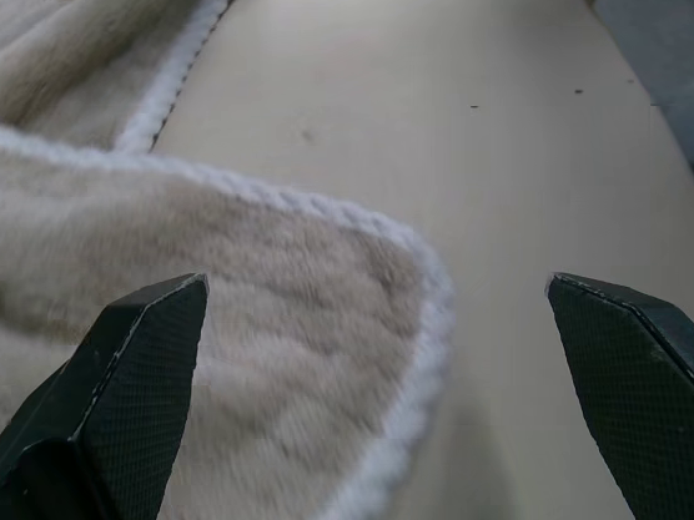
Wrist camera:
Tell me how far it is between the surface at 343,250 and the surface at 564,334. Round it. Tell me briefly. Estimated: 3 inches.
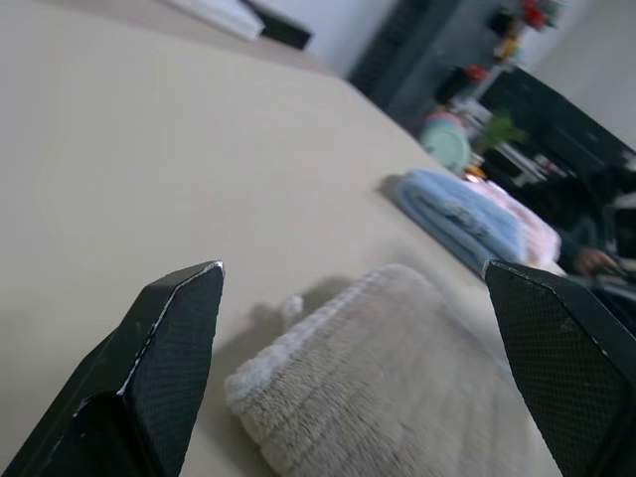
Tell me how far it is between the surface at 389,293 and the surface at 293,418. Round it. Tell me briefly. Estimated: 4 inches.
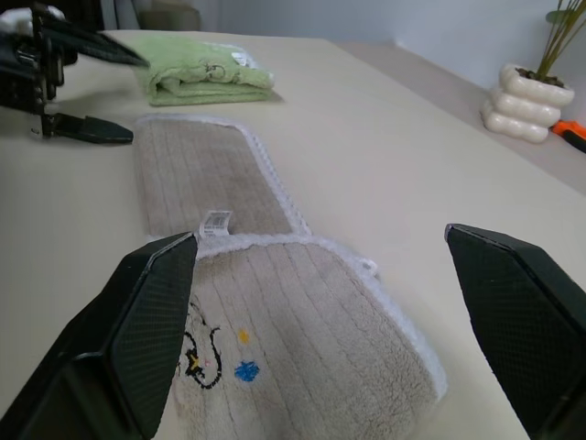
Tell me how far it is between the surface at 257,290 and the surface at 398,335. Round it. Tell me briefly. Estimated: 3 inches.
